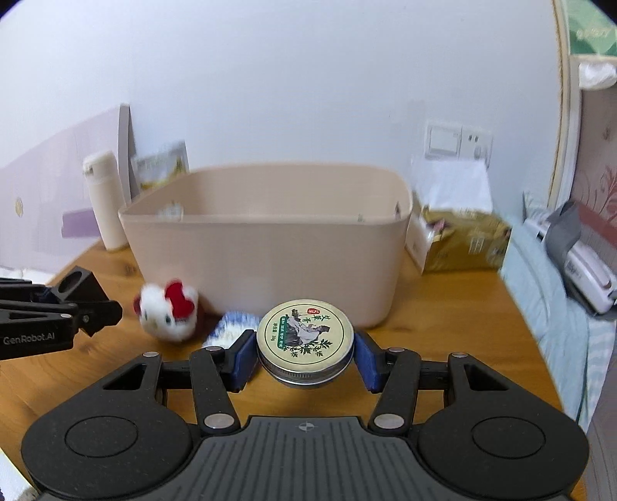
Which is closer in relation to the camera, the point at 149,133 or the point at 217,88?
the point at 217,88

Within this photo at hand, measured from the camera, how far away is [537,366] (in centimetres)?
20.2

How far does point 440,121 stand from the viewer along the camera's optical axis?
0.539m

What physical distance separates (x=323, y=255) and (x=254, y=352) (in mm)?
106

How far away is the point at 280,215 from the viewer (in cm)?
41.2

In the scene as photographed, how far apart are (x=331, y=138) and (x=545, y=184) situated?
1.934 feet

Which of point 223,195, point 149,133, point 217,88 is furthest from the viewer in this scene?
point 149,133

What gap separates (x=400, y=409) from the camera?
0.062 m

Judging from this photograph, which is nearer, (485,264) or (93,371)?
(93,371)

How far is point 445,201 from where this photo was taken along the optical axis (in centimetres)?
35.5

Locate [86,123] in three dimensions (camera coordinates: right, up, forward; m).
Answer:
(-0.663, 0.446, 0.596)

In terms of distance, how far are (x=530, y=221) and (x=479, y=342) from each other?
37.0cm

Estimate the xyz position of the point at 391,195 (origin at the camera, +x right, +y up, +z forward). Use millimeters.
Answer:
(104, 93, 334)

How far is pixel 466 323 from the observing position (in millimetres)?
265

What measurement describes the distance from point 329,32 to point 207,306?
0.607 m

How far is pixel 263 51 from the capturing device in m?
0.511

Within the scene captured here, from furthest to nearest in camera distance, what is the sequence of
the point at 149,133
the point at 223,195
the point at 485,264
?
the point at 149,133 > the point at 223,195 > the point at 485,264

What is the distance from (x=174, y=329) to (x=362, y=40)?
646 millimetres

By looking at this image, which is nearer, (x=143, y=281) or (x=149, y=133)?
(x=143, y=281)

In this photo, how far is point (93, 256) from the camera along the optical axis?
43.3 centimetres

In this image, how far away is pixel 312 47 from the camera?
0.495m

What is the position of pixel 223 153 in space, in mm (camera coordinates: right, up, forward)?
(-207, 296, 662)

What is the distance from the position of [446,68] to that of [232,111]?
51.2 centimetres
